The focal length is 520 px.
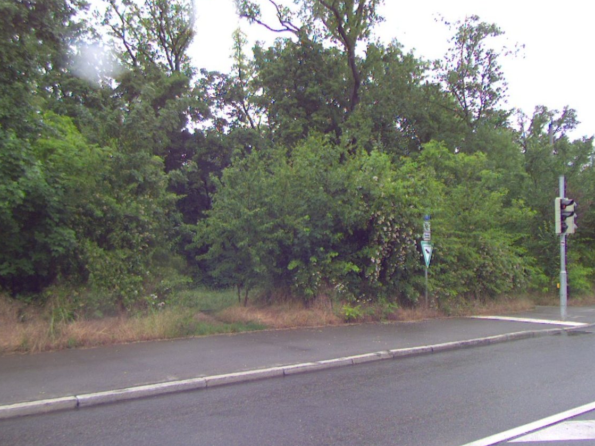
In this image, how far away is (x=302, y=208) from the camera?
14.4m

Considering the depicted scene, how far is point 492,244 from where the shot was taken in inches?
702

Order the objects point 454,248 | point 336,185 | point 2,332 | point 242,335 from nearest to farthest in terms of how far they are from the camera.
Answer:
point 2,332, point 242,335, point 336,185, point 454,248

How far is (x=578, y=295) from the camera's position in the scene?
826 inches

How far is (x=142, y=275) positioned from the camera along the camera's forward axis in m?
12.2

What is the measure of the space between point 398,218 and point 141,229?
661 cm

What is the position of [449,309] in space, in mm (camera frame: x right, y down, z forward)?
(4524, 2494, 16023)

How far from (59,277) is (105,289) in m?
1.09

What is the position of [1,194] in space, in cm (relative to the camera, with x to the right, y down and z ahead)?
(-560, -51, 951)

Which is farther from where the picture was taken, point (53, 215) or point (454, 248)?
point (454, 248)

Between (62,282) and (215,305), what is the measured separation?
448 centimetres

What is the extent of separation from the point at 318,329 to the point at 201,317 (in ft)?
8.73

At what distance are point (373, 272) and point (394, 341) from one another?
182 inches

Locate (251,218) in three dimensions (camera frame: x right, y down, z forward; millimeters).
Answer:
(-1160, -96, 13120)

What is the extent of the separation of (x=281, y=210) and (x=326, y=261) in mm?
1845

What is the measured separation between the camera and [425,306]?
15.4 meters

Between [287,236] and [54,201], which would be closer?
[54,201]

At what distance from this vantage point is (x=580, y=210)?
23955 mm

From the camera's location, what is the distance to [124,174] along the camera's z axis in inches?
496

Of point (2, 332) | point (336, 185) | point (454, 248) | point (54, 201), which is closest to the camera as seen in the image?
point (2, 332)

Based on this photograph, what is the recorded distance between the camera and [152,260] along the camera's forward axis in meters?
12.9

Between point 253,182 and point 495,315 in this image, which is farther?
point 495,315

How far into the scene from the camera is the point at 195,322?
36.9 feet
